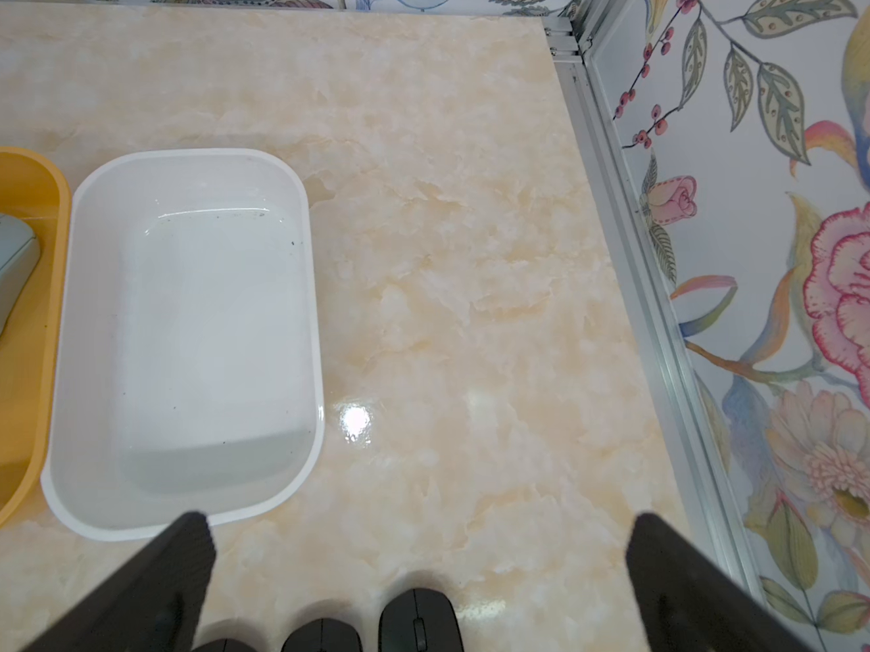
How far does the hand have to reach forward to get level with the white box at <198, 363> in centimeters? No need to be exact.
22 cm
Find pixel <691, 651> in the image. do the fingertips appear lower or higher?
higher
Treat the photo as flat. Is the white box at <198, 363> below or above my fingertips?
above
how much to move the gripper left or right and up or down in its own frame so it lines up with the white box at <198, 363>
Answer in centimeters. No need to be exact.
18 cm to the left and 11 cm down
